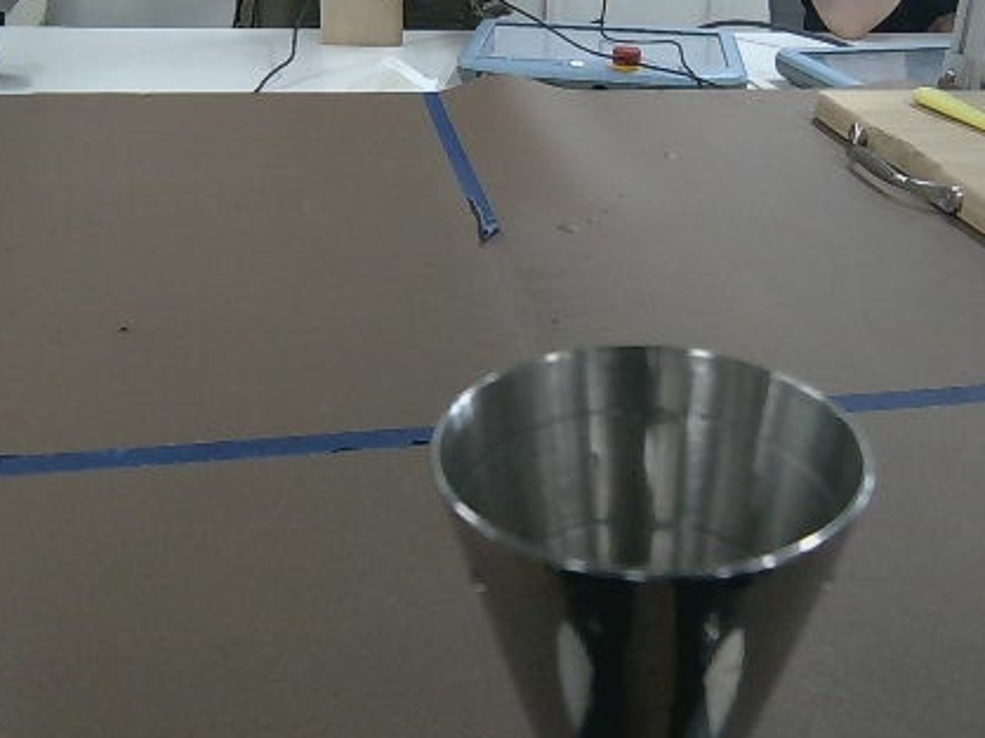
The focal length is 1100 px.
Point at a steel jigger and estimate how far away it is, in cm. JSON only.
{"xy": [632, 578], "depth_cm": 15.6}
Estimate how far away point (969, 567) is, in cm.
29.1
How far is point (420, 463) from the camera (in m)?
0.323
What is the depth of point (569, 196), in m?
0.540
